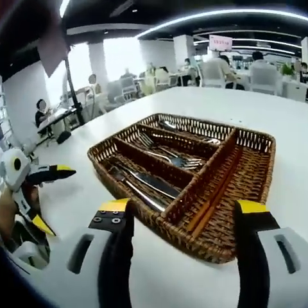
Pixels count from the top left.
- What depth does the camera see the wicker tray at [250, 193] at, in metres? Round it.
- about 0.17m
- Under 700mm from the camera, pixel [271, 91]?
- no
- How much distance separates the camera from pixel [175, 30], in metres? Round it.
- about 3.22m
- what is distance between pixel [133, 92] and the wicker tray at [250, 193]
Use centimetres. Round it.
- about 362cm
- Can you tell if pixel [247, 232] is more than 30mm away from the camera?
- yes
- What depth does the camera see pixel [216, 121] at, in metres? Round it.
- about 0.41m
